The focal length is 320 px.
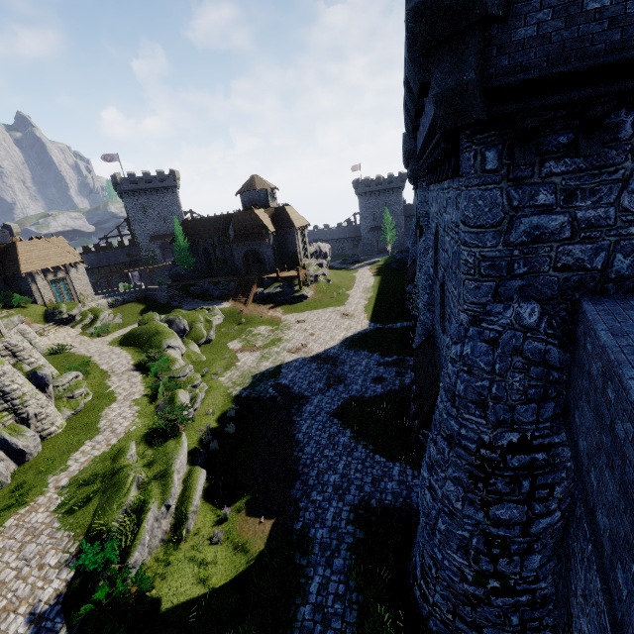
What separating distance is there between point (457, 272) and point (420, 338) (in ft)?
29.9

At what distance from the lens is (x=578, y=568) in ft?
23.8

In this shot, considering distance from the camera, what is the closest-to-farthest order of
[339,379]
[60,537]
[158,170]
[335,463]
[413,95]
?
[413,95]
[60,537]
[335,463]
[339,379]
[158,170]

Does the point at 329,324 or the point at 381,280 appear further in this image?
the point at 381,280

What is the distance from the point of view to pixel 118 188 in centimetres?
5875

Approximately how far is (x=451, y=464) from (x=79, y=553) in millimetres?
13445

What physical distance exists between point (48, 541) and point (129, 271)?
57.1 m

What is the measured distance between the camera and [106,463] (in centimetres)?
1554

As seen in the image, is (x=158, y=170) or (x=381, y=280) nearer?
(x=381, y=280)

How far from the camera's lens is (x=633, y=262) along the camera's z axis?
6082 millimetres

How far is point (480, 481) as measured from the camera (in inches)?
300

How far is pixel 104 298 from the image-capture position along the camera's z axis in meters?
44.2

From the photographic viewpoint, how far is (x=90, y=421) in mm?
18984

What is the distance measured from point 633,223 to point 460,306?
3348mm

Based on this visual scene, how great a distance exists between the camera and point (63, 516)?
12.9 m

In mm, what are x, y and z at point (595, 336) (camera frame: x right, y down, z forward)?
(4505, 312, 5121)

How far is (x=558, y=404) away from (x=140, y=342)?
30.4 m

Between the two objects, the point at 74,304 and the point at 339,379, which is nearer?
the point at 339,379

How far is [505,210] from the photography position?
629 centimetres

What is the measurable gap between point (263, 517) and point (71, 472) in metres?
9.55

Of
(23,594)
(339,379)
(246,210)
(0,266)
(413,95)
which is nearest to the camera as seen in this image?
(413,95)

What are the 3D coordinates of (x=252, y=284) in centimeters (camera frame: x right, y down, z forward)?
(-899, -446, 4394)

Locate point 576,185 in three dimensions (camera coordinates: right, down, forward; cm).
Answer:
(481, -244, 588)
